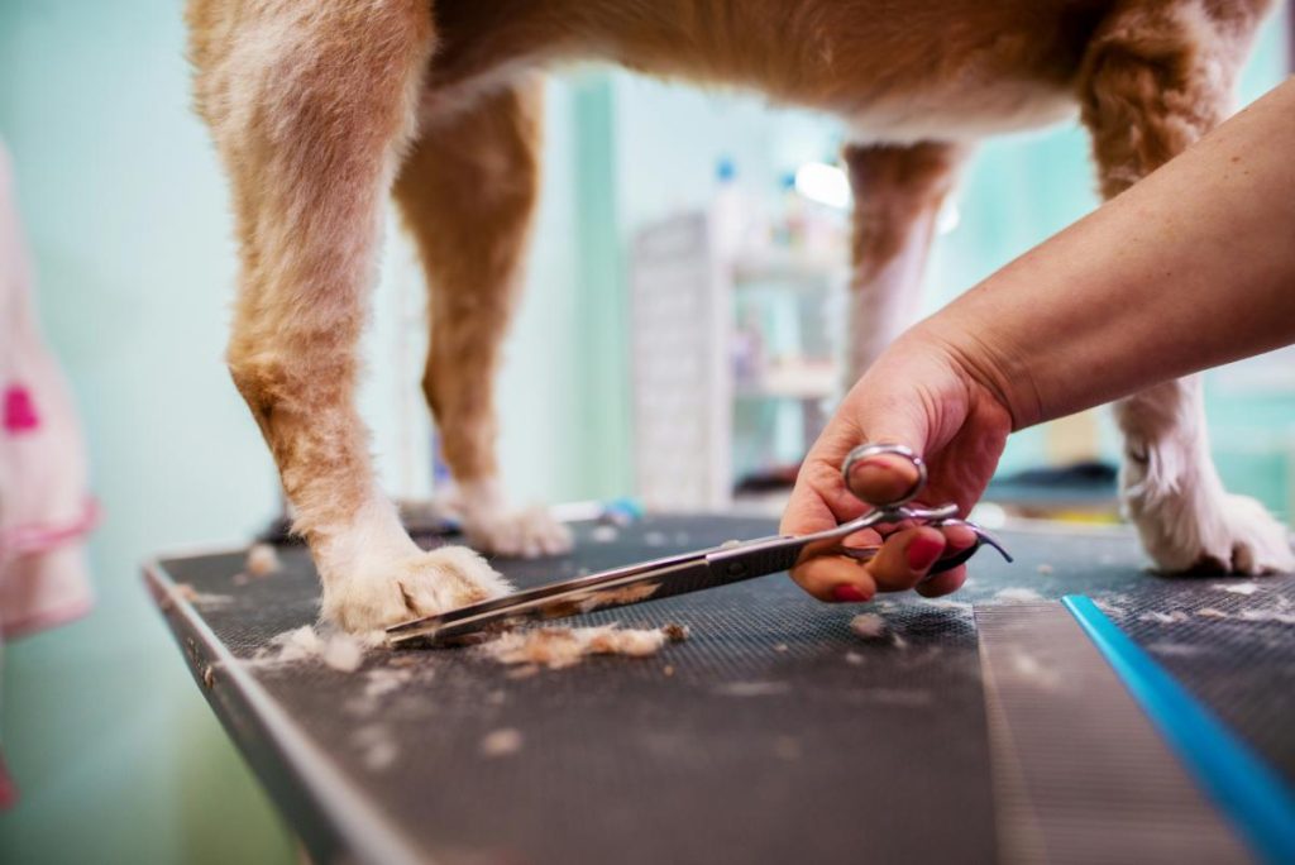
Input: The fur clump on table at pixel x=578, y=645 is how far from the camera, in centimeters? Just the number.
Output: 31
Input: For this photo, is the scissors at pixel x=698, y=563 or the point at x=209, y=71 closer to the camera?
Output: scissors at pixel x=698, y=563
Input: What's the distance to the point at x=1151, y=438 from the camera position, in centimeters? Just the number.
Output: 45
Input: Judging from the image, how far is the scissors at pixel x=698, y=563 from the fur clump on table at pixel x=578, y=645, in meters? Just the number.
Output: 0.05
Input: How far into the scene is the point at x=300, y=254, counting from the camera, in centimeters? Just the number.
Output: 41
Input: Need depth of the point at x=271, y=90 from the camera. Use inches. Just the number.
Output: 16
